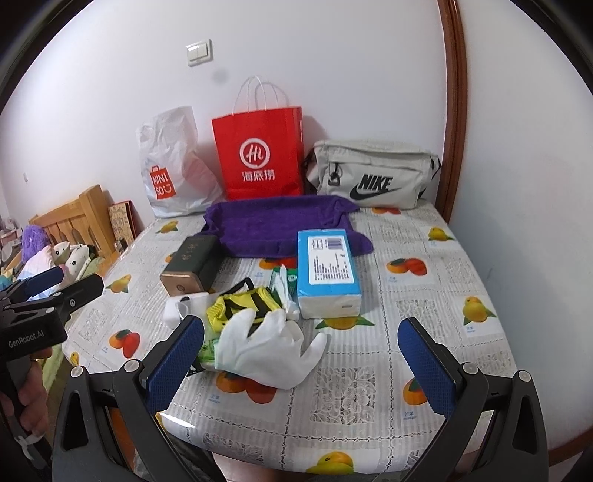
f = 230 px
1. Could you check which is nearer to the camera, the point at (274, 218) or the point at (345, 361)? Tell me briefly.
Should be the point at (345, 361).
2. What distance is the point at (353, 386) from the camera at? Tell me briefly.
Approximately 0.245 m.
3. Less than 0.1 m between the lens and the point at (289, 410)? Return a boolean.
False
4. How much distance separates the camera from the point at (277, 349)? Tell me briefly.
Somewhere near 0.261 m.
